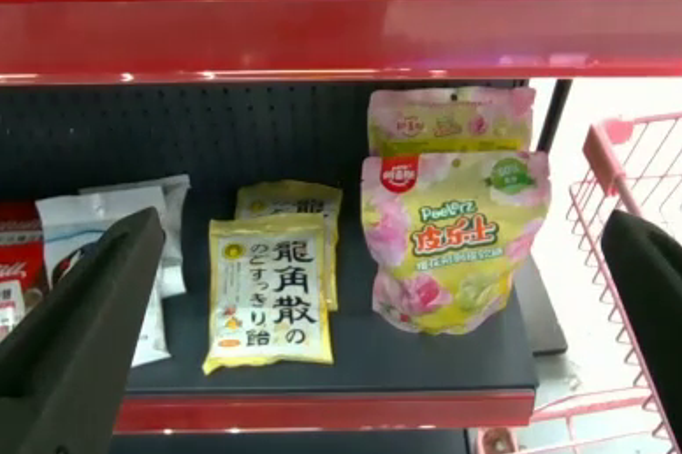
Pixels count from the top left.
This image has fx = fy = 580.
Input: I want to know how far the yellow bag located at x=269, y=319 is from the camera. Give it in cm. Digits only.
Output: 60
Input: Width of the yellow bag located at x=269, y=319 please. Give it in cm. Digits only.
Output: 12
